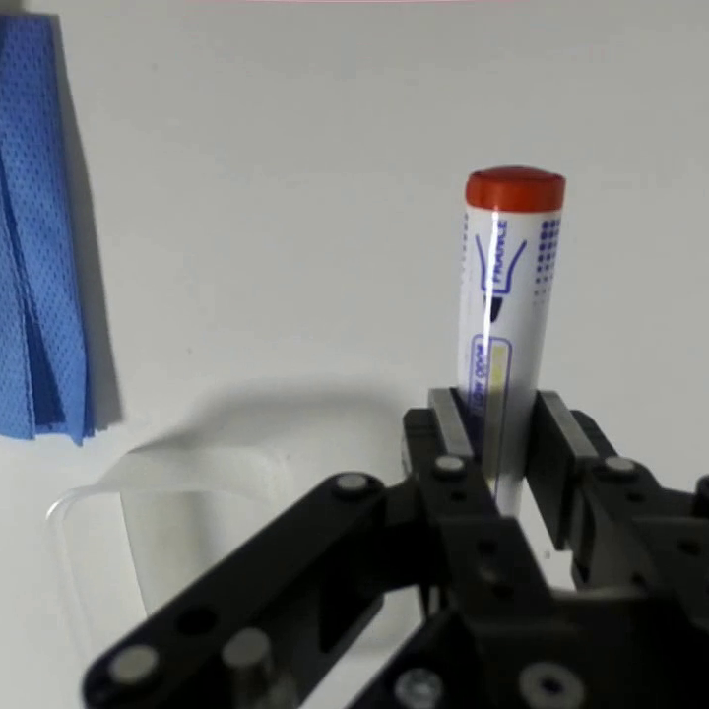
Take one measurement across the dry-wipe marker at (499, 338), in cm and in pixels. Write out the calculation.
True span ≈ 1.8 cm
Endpoints: (459, 333), (543, 344)
Apparent span = √((543 − 459)² + (344 − 333)²) = 85 px
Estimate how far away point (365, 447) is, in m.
0.365
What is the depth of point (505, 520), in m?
0.107
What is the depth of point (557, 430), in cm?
14.6
